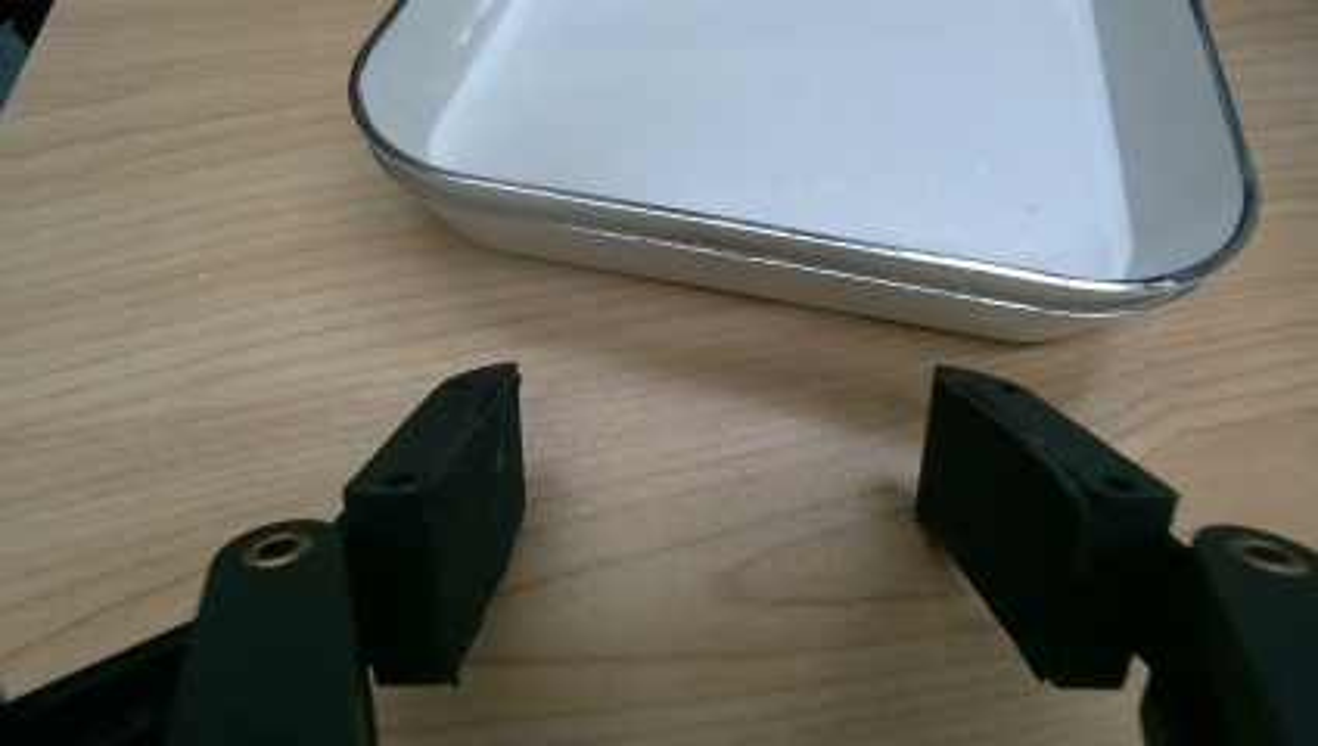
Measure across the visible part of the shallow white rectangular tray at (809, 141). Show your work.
Actual size ≈ 13.9 cm
Edges: (387, 170), (1251, 170)
Size in pixels = 1251 − 387 = 864 px
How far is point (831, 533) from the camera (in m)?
0.105
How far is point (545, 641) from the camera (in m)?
0.097
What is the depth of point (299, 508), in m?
0.107
